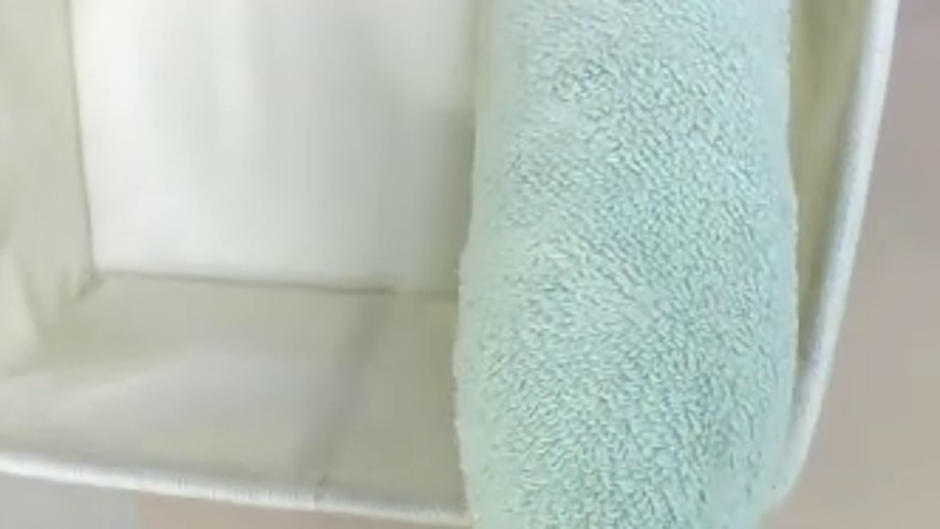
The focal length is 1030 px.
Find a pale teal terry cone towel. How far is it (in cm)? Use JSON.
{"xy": [627, 349], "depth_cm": 13.5}
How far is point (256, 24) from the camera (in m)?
0.359
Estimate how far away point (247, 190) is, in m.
0.391
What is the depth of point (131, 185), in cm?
38.9
